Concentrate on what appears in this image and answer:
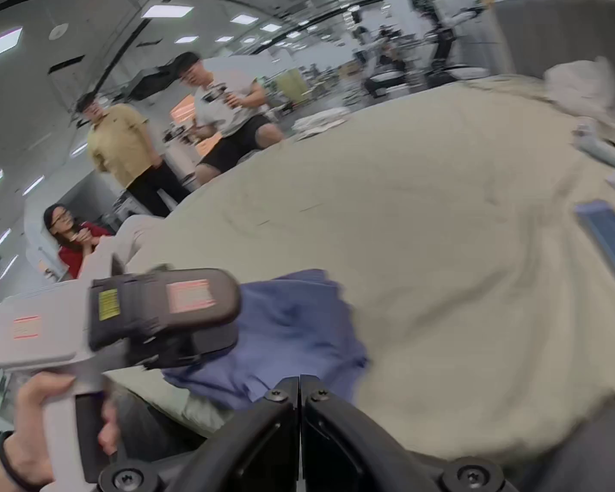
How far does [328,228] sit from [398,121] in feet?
1.52

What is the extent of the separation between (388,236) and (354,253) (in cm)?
4.9

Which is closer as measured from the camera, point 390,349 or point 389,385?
point 389,385

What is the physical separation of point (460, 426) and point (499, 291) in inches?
4.78

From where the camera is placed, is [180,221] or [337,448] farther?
[180,221]

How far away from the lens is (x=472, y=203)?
0.27 m

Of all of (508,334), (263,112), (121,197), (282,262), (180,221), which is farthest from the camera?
(121,197)

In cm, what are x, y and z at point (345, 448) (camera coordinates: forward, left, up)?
(5.4, -1.2, -5.9)

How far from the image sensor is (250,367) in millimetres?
187

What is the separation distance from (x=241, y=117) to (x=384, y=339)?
5.088 ft

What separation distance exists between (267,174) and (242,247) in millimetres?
376

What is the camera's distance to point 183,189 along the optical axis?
1.95m

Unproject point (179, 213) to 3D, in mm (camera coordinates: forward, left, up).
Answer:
(1097, 627, 174)

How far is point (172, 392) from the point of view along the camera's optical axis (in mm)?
259

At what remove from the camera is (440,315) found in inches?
7.36

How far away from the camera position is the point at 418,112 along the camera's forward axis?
611 millimetres

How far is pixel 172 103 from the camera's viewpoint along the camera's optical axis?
595.5 centimetres

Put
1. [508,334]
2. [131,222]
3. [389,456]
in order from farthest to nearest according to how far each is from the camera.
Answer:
[131,222] → [508,334] → [389,456]

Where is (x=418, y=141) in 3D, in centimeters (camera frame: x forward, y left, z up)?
(46.2, -23.5, 22.8)

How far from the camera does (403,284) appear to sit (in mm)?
231

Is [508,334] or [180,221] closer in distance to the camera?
[508,334]

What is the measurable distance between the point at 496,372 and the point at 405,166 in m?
0.37

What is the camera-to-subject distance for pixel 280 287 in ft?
0.73
